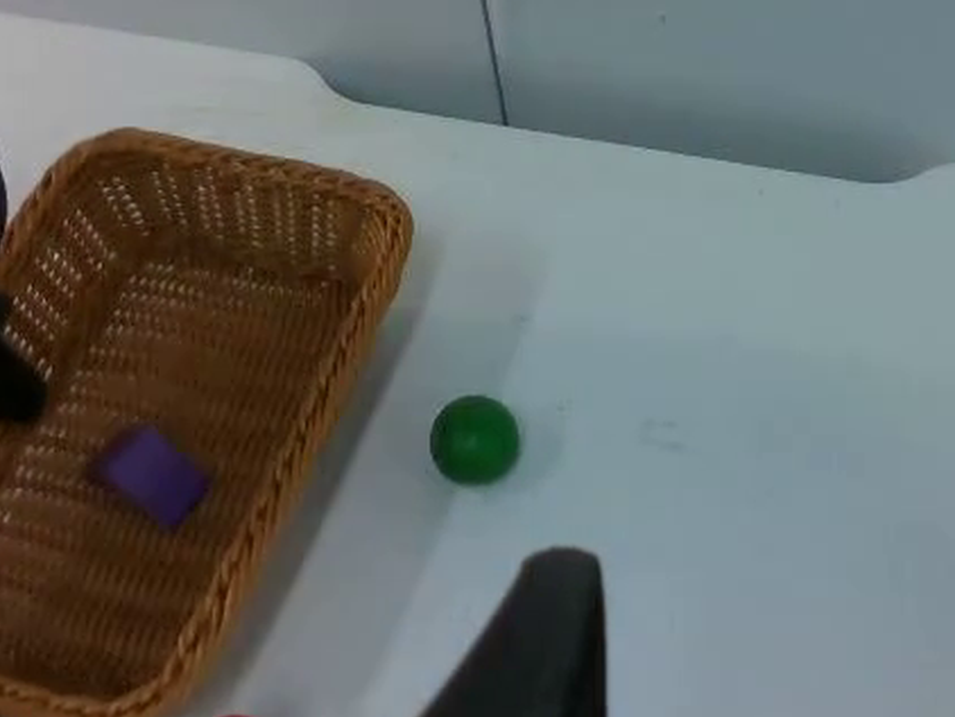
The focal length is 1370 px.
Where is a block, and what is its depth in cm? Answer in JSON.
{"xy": [152, 473], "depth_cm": 65.9}
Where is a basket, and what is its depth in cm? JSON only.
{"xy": [284, 374], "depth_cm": 73.1}
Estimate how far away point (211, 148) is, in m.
0.745
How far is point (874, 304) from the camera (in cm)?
75.5
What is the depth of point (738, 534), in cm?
66.7
